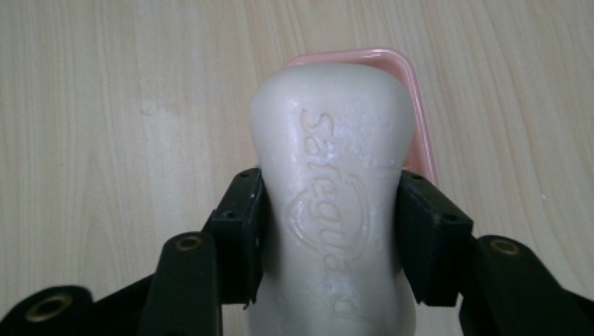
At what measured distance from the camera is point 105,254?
197mm

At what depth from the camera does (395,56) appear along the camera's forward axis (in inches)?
7.29

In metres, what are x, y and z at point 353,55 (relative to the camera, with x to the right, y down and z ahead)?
(0.035, -0.068, 0.184)

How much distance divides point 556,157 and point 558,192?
2.5 cm

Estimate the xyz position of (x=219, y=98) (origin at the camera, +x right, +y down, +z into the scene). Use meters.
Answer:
(-0.055, -0.049, 0.215)

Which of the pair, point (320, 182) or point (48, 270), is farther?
point (48, 270)

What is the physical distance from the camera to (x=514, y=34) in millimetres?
225

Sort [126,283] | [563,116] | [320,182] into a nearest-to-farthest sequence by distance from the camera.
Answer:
[320,182] < [126,283] < [563,116]

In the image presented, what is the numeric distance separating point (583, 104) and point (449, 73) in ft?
0.321

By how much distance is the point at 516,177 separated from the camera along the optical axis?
0.208 m

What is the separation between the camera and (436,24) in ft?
0.742

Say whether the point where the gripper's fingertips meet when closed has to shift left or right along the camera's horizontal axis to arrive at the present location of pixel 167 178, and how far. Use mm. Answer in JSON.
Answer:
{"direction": "left", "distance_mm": 96}

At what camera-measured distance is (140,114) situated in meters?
0.213

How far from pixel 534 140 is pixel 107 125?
29.9 cm

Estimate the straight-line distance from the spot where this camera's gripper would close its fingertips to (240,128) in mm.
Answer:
116

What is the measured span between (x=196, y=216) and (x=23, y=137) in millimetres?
133

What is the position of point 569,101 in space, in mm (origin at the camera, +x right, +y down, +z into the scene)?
(196, -48, 217)

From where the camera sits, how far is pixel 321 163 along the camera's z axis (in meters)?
0.070

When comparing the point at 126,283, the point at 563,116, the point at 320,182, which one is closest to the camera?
the point at 320,182

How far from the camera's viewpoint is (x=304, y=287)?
0.067m

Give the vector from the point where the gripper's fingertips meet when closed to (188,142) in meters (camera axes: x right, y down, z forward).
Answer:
(-0.083, -0.024, 0.098)

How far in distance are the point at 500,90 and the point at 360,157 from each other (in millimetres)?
206

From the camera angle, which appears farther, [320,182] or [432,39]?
[432,39]

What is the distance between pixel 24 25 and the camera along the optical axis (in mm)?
222

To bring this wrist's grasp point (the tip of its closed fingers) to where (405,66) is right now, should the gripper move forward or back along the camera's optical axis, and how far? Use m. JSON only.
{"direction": "forward", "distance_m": 0.072}

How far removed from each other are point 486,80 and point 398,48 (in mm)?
68

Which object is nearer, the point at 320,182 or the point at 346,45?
the point at 320,182
